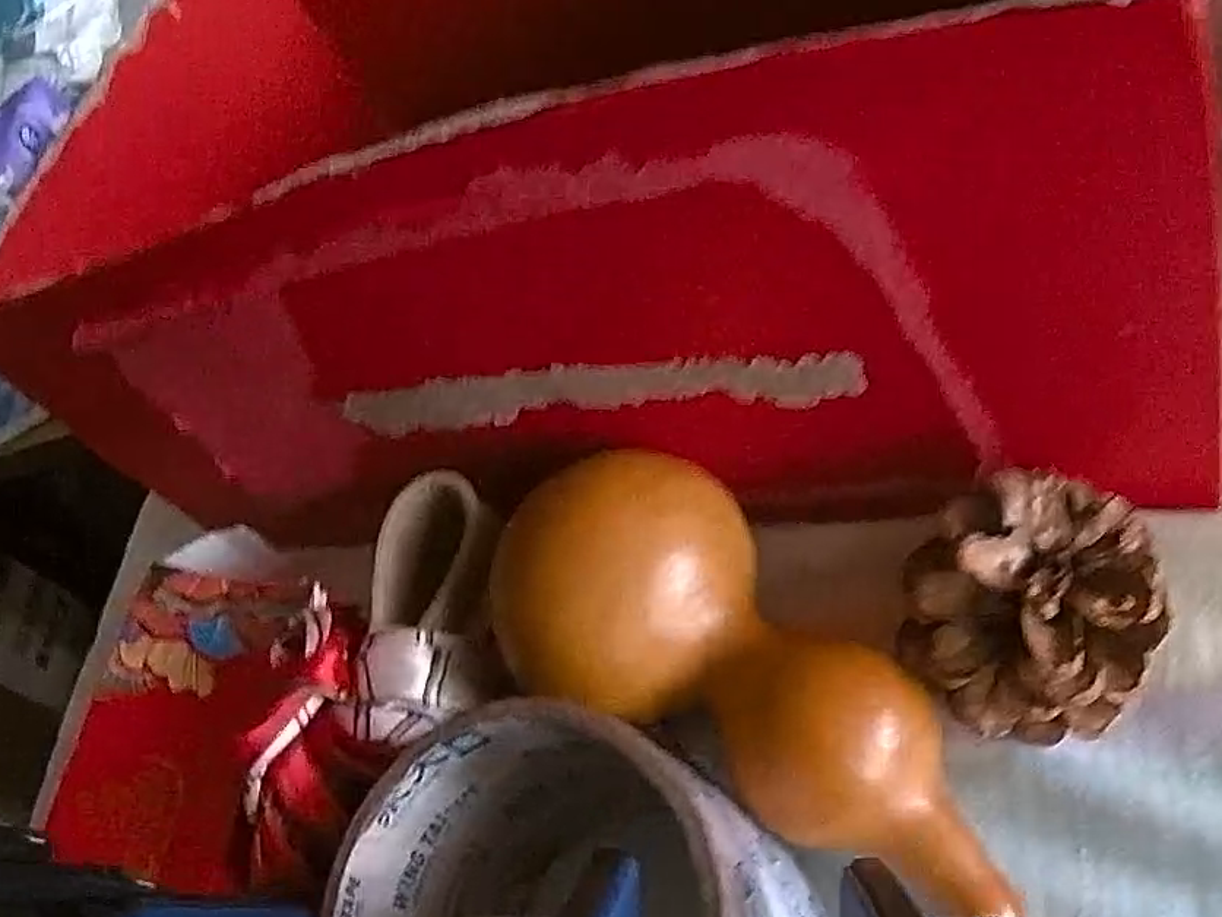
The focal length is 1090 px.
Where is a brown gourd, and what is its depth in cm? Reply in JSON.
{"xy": [623, 584], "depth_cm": 20.3}
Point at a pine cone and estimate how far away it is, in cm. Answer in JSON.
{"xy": [1032, 606], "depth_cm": 18.4}
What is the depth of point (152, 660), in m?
0.259
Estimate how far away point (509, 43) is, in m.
0.343
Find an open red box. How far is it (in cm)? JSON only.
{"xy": [667, 306], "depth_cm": 18.5}
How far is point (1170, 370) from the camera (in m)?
0.179
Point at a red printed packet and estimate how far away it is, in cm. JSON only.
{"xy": [155, 789], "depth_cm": 23.8}
